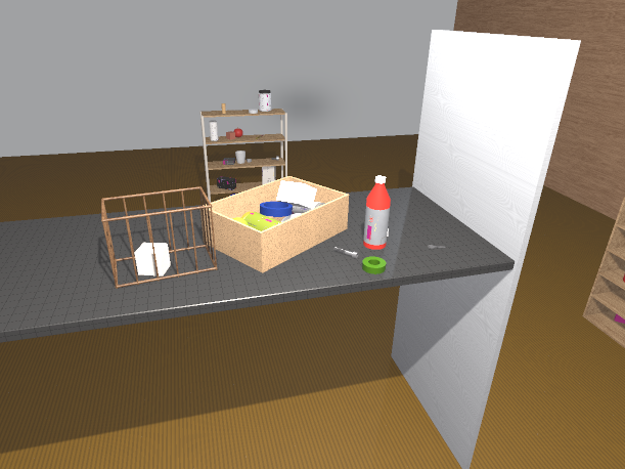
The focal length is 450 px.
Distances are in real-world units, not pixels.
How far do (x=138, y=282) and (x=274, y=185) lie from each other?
0.57 m

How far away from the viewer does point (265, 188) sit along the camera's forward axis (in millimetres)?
1493

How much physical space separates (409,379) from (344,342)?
1.321 ft

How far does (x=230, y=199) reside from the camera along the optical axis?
4.557 feet

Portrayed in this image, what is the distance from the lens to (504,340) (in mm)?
2384

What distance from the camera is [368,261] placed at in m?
1.25

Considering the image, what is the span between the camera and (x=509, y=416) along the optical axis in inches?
76.14

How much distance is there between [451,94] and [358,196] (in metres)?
0.49

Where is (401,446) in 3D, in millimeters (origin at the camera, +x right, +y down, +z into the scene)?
(352, 840, 1784)

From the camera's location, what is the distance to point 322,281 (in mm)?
1187

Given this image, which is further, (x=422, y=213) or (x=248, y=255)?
(x=422, y=213)

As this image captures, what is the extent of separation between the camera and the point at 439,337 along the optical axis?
69.72 inches

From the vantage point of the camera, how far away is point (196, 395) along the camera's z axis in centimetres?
199.7

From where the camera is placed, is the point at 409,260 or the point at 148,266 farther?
the point at 409,260

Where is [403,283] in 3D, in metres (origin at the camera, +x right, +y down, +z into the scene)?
(0.247, 0.132, 1.227)

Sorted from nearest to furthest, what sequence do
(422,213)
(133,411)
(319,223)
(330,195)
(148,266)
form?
(148,266) < (319,223) < (330,195) < (422,213) < (133,411)

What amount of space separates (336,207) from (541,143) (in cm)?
58.3
